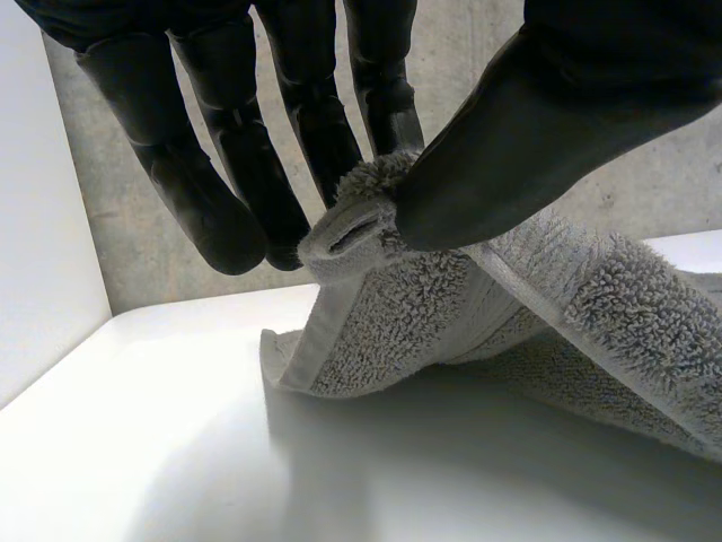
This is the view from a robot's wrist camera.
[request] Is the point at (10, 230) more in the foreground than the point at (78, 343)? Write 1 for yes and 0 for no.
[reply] 1
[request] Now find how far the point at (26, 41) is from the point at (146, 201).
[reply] approx. 21.7 cm
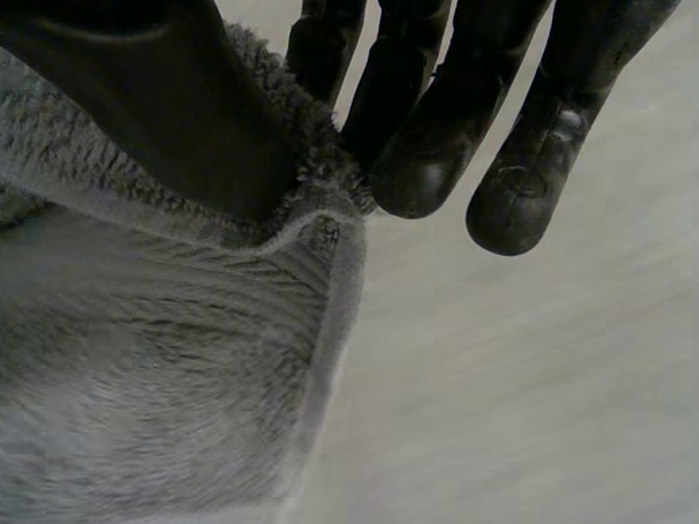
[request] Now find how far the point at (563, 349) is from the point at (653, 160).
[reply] approx. 20.2 cm
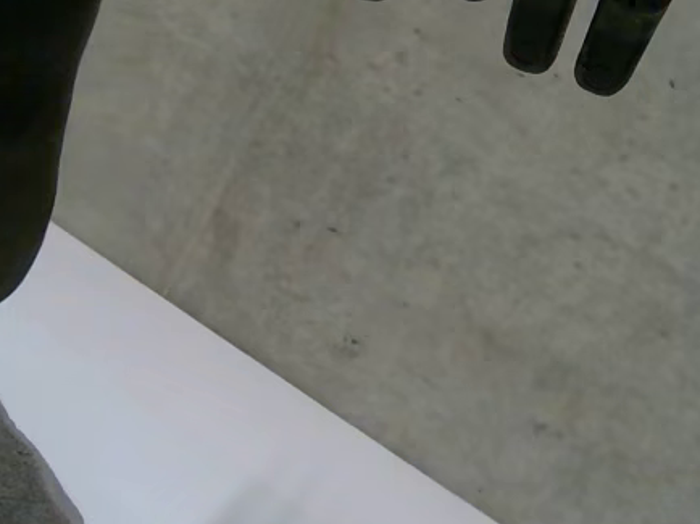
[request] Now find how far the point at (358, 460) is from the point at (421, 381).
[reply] approx. 10.0 cm
